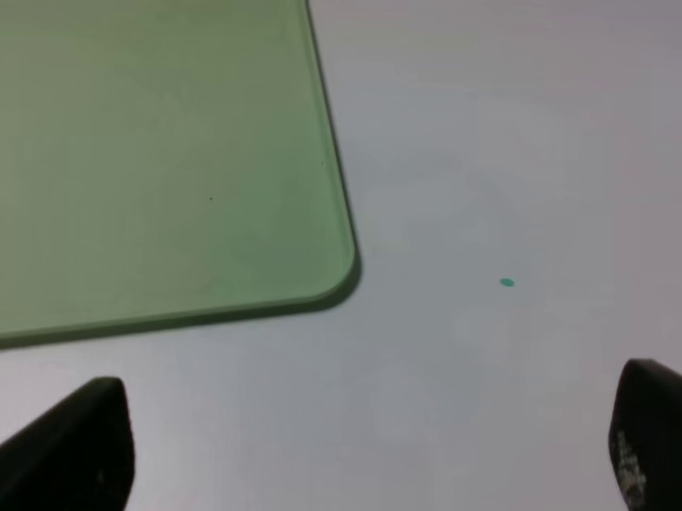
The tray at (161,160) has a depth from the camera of 431 millimetres.
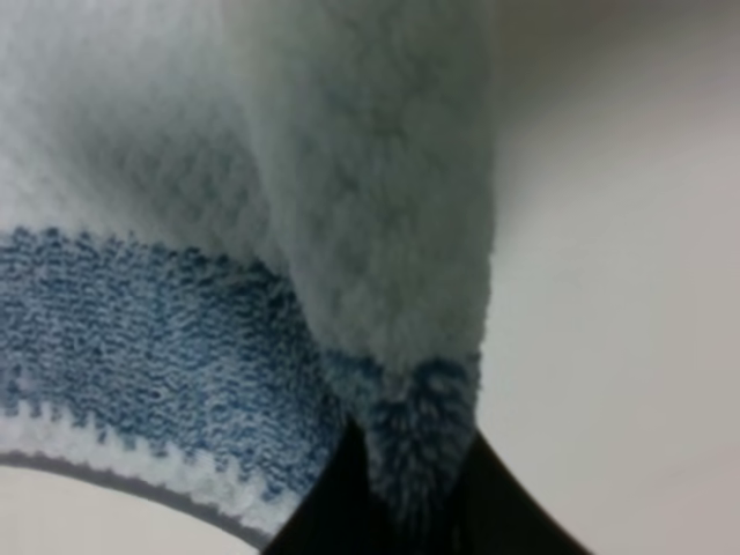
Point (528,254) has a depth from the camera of 193 millimetres.
